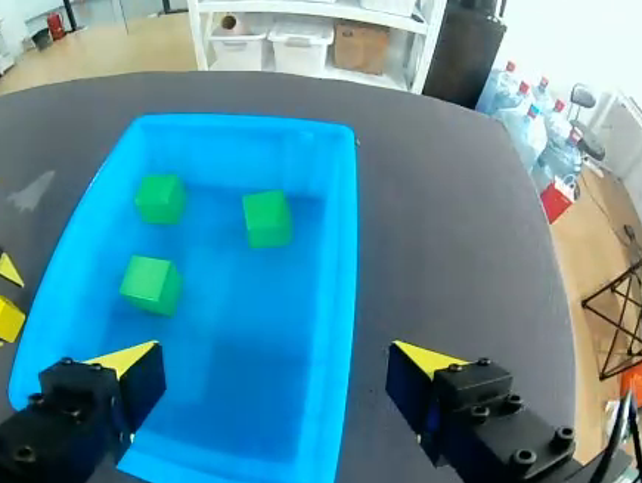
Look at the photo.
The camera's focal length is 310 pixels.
Operator: I'd like to know which is nearer the camera: point (232, 55) or point (498, 238).
Robot: Point (498, 238)
Operator: How far does point (406, 141) lie from the point of view of this shot?
Robot: 320 millimetres
Operator: I want to know how far point (329, 170) is from point (232, 55).
Robot: 1424 millimetres
Operator: Estimate the distance between the camera and point (316, 39).
Robot: 1193 millimetres
